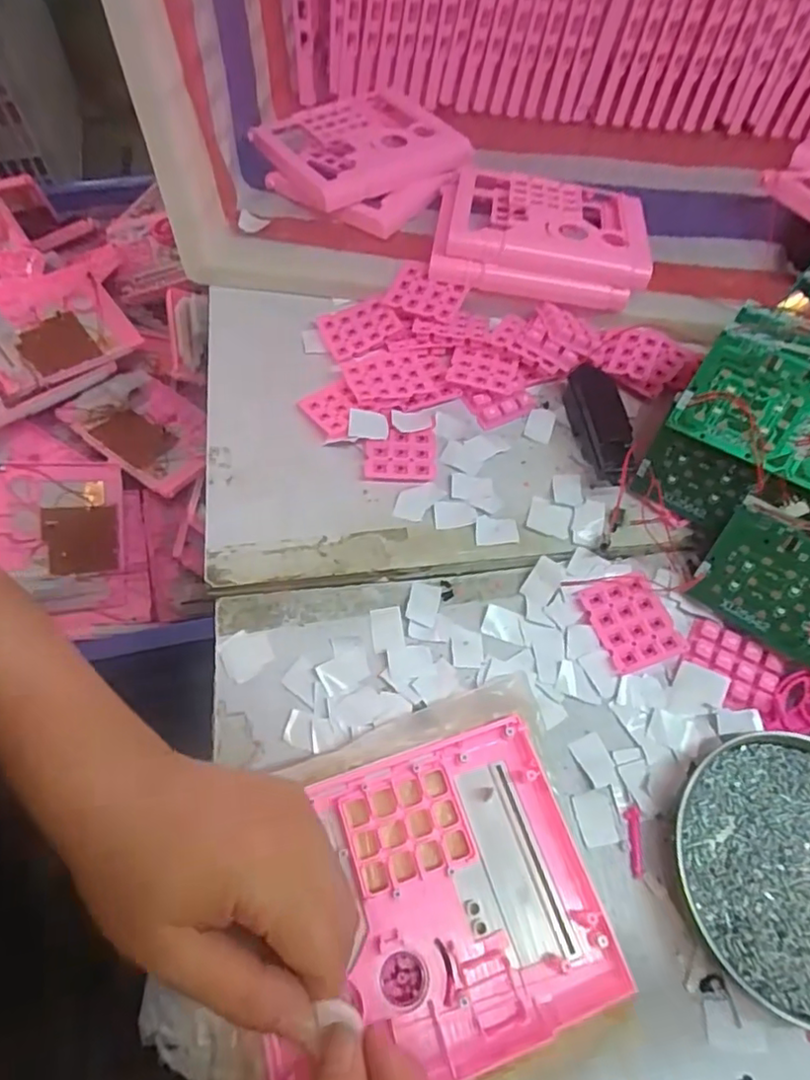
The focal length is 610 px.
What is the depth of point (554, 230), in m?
0.497
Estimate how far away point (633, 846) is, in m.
0.340
